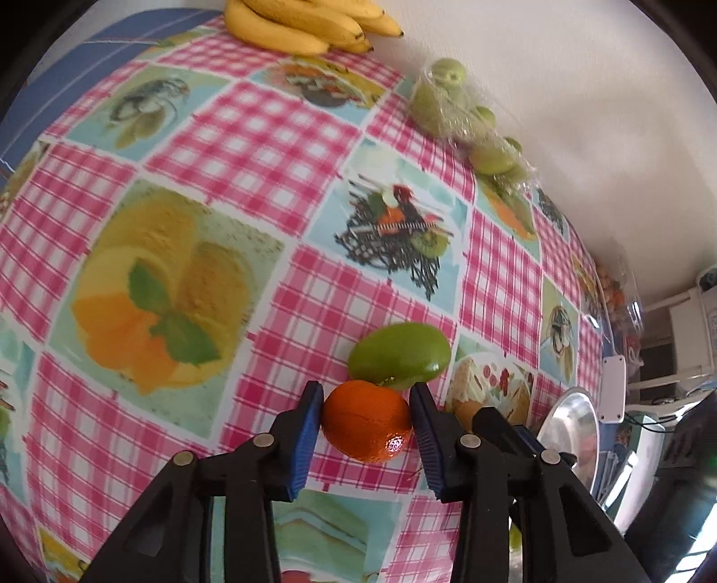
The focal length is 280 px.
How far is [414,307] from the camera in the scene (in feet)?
0.593

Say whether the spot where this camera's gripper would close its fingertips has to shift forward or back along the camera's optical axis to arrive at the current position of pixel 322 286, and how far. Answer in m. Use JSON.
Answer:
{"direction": "forward", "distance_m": 0.025}

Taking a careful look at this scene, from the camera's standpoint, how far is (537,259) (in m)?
0.278

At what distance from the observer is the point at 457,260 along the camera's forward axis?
211 millimetres

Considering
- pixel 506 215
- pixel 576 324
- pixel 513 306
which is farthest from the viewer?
pixel 576 324

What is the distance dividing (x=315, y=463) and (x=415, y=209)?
0.190 m

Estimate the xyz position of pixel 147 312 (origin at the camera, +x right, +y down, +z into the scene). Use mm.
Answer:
(-111, -2, 109)

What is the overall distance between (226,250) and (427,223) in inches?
5.88

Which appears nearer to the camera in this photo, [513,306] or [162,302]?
[162,302]

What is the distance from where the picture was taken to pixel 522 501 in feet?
0.203

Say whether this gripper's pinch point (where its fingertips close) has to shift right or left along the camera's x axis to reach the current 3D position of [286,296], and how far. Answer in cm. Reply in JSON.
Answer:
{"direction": "left", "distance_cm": 4.2}

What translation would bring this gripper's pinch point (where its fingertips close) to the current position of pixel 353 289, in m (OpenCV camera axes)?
(-0.006, -0.050, 0.034)

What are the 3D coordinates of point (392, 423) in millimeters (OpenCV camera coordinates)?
(12, 43, 105)

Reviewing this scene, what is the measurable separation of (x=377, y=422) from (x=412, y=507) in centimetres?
10.0

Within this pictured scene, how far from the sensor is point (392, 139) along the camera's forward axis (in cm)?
21.2

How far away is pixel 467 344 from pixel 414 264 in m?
0.071

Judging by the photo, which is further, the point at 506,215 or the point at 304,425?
the point at 506,215

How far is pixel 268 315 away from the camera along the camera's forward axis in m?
0.139

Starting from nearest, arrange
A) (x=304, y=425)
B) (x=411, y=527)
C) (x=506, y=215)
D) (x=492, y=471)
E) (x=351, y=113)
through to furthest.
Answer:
(x=492, y=471)
(x=304, y=425)
(x=411, y=527)
(x=351, y=113)
(x=506, y=215)

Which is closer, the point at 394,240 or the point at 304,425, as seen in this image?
the point at 304,425

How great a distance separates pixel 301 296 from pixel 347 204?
74mm

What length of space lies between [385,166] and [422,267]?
0.090m

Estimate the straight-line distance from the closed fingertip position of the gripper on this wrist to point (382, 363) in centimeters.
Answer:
1.5

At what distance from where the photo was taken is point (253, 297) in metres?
0.137

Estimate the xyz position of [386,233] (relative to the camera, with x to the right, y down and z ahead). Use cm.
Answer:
(1.6, -5.7, 18.6)

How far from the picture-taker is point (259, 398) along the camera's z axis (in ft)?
0.419

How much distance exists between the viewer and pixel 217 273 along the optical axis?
0.429 feet
